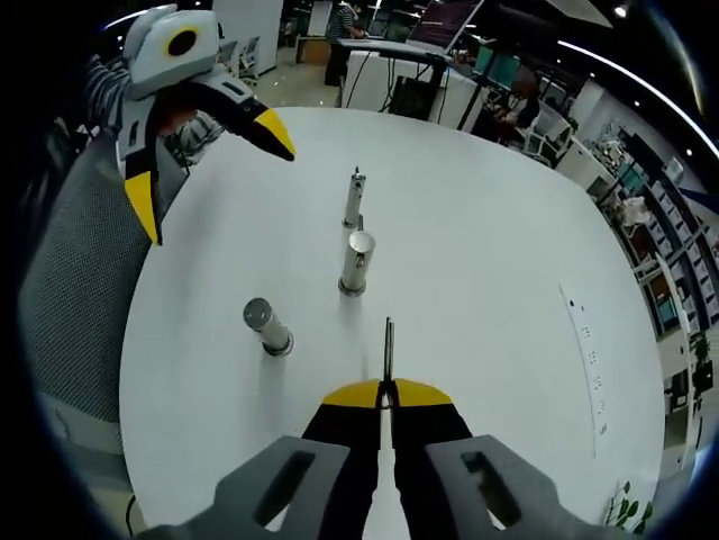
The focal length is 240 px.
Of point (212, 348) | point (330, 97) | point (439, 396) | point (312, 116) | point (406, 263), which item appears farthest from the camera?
point (330, 97)

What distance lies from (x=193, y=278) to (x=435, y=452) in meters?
0.25

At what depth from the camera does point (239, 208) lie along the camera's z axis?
244 mm

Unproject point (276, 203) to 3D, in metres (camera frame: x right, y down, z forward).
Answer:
(-0.117, -0.086, 0.259)

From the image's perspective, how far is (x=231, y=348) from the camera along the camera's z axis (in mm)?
169

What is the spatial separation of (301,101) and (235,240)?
111.25 inches

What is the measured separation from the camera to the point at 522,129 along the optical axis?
156.7 cm

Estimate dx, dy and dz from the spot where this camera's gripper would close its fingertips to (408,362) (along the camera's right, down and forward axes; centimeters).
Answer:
(2.5, 1.4, 7.0)

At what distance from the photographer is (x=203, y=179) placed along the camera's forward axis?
260mm

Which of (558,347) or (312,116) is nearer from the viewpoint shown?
(558,347)

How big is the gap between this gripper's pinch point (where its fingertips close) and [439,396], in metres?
0.04

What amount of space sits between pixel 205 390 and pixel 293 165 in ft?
0.98

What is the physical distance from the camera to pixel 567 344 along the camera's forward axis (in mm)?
238

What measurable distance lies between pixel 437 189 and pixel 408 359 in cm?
25.2

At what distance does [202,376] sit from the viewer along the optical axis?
148 millimetres

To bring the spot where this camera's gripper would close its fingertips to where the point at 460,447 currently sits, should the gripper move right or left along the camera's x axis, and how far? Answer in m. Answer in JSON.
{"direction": "right", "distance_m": 0.020}

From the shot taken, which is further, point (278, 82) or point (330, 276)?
point (278, 82)

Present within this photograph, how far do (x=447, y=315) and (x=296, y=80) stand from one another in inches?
162.08

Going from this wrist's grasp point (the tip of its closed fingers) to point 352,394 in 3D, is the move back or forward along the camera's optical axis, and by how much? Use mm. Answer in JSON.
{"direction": "back", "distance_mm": 34}

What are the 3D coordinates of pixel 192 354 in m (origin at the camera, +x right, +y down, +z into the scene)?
(-0.160, 0.070, 0.154)

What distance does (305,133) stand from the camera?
1.169 feet

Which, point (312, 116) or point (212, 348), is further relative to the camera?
point (312, 116)

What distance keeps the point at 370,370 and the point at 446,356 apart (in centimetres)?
7.3

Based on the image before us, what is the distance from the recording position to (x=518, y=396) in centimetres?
19.2

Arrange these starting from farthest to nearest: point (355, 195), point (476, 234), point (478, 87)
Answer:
point (478, 87) > point (476, 234) > point (355, 195)

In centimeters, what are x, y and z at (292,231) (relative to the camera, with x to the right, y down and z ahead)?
(-8.8, -4.7, 24.2)

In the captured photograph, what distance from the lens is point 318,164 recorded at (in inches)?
12.24
